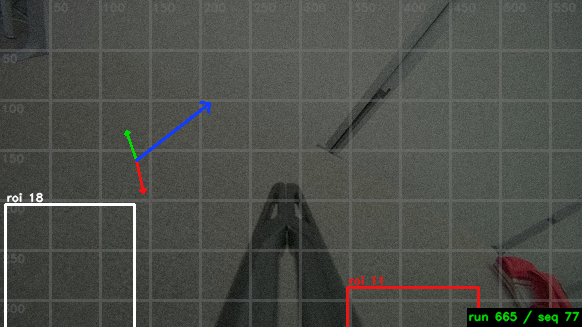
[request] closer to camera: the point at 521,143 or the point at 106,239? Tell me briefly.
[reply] The point at 106,239 is the nearer one.
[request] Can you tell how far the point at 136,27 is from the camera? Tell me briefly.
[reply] Around 24.5 inches.
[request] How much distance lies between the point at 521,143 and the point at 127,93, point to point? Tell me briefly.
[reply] That's roughly 44.9 inches.
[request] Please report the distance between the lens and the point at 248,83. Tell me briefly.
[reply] About 27.8 inches from the camera.
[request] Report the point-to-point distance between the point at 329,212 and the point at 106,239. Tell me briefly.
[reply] It's about 9.3 inches.
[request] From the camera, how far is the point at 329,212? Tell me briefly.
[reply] Estimated at 11.9 inches.
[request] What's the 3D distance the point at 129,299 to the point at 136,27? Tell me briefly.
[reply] roughly 30.9 inches
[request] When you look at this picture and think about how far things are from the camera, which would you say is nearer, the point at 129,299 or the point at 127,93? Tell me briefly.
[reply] The point at 129,299, by the look of it.
